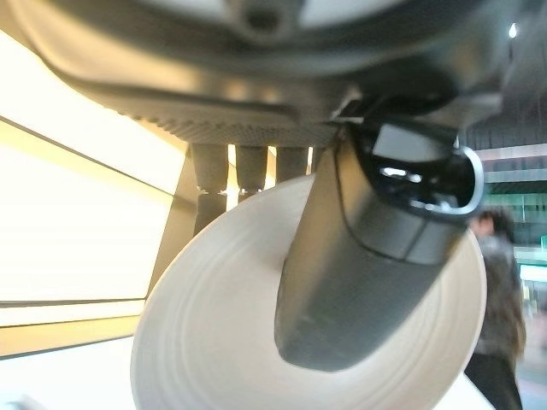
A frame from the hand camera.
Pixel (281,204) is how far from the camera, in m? 0.100 metres
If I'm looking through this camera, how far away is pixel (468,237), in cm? 13.6 centimetres
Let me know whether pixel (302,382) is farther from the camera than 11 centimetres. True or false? true
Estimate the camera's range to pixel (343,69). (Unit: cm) 4.8 centimetres
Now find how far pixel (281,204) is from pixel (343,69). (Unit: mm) 58 millimetres
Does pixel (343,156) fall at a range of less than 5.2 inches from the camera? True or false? true
